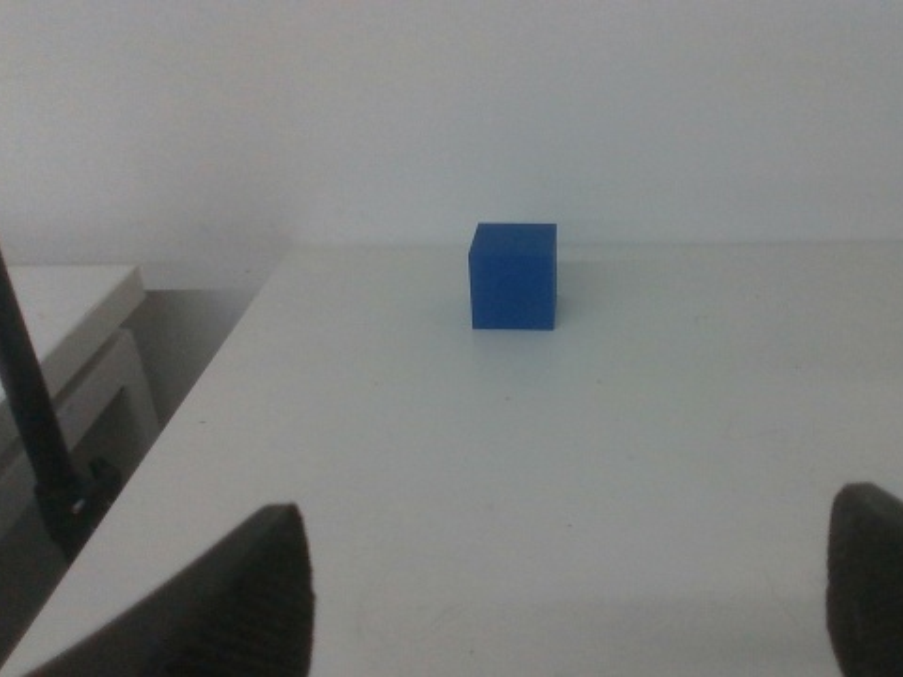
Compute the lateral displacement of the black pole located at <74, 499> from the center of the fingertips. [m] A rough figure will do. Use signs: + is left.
0.26

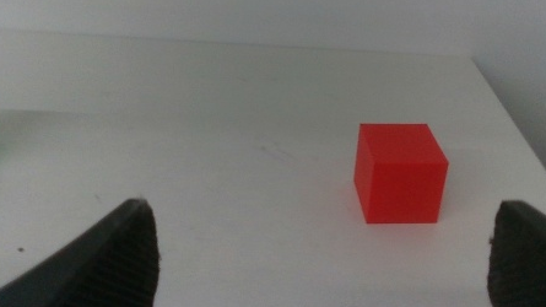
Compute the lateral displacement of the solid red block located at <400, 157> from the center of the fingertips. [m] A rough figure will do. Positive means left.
-0.06

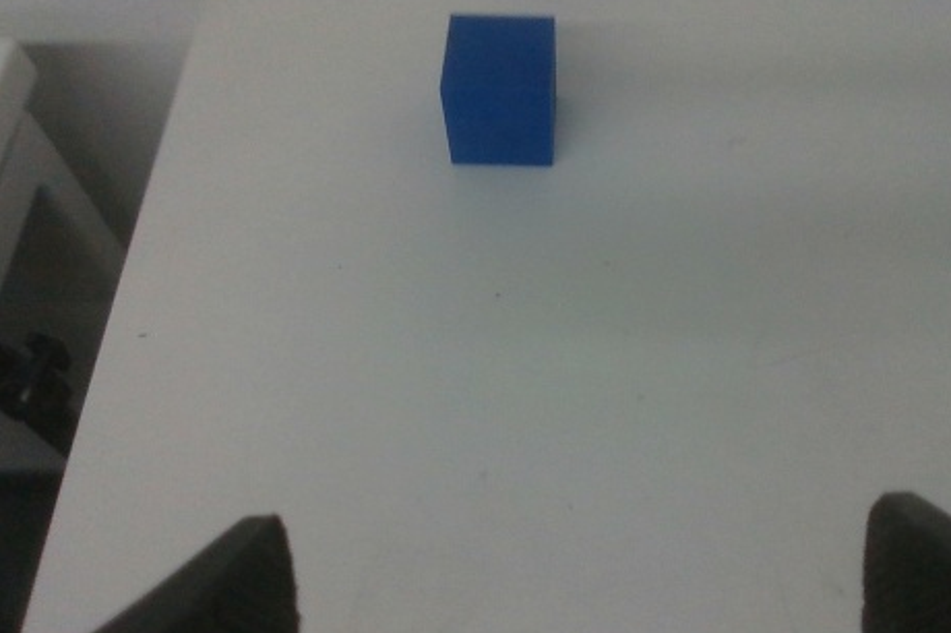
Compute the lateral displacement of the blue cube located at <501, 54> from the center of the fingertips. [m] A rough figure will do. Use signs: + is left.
0.03

